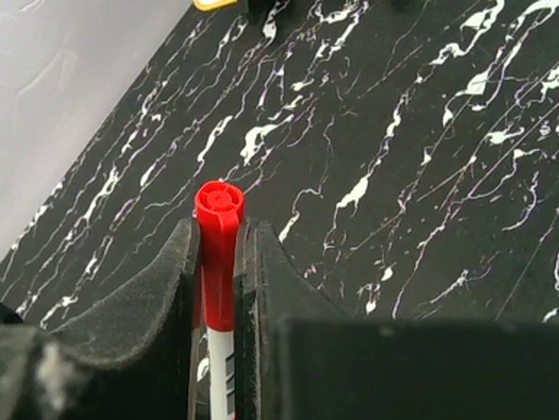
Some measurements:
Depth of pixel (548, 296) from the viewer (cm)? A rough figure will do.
30cm.
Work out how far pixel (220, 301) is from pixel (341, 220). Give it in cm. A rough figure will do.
25cm.
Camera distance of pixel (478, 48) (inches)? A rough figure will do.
16in.
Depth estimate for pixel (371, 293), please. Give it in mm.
353mm.
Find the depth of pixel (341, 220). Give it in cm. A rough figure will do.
39cm.
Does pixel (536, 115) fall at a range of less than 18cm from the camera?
No.
